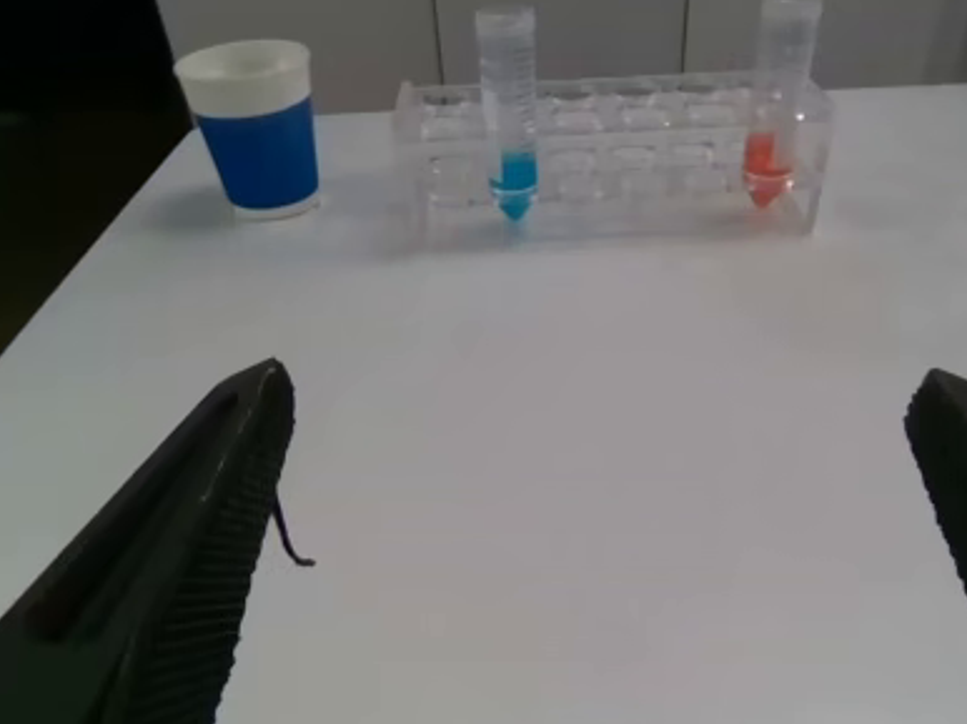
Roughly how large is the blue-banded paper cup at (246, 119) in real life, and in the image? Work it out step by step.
True size ≈ 10.4 cm
Opposite edges: (241, 44), (253, 216)
Size in pixels = √((253 − 241)² + (216 − 44)²) = 172 px
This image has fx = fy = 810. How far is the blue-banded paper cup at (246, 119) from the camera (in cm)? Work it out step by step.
Depth = focal length × true size / size in pixels = 810 × 10.4 / 172 = 49.0 cm
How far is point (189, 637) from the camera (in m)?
0.081
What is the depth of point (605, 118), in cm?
44.3
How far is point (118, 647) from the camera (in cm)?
7.1
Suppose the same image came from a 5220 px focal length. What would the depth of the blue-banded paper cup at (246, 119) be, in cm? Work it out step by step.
Depth = focal length × true size / size in pixels = 5220 × 10.4 / 172 = 315.6 cm
